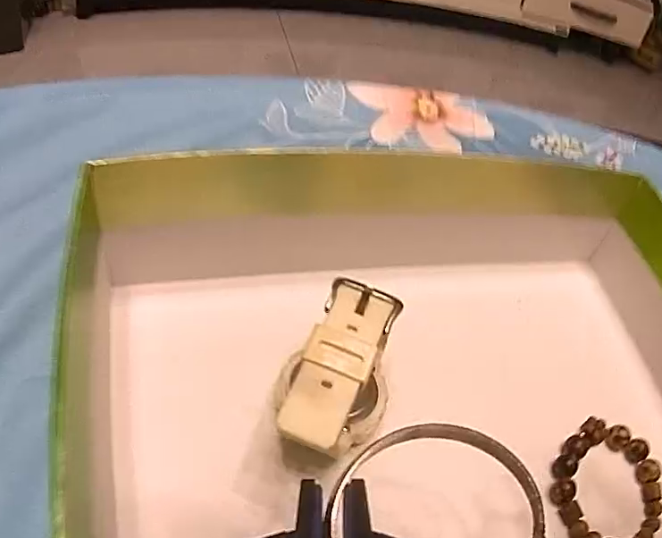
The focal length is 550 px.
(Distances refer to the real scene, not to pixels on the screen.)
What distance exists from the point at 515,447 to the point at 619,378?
3.28 inches

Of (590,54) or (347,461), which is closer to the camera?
(347,461)

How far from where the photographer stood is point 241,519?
0.178 m

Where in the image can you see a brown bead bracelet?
[607,491]

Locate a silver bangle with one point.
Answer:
(495,455)

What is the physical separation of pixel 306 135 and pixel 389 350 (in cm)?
17.1

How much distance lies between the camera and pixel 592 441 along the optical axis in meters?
0.220

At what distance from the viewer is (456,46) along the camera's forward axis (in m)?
1.696

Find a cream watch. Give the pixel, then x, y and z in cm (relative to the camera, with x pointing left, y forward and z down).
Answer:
[339,370], at (-0.2, 16.4, 3.1)

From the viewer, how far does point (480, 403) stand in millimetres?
229

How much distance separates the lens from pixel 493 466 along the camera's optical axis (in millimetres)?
209

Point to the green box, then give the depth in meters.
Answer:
(75,290), 0.159 meters

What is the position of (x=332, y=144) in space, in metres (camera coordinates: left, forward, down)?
(-0.001, 0.350, -0.081)

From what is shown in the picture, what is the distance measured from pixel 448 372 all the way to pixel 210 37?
1.442m

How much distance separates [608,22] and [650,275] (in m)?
1.998

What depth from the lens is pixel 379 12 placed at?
1.694 metres

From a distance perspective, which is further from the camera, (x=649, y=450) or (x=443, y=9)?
(x=443, y=9)

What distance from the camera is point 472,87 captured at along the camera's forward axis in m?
1.491

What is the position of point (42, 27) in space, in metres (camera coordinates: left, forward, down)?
(0.873, 1.415, -0.782)

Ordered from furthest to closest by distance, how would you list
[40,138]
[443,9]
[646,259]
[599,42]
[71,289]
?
[599,42]
[443,9]
[40,138]
[646,259]
[71,289]

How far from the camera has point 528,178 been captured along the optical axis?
0.246 meters
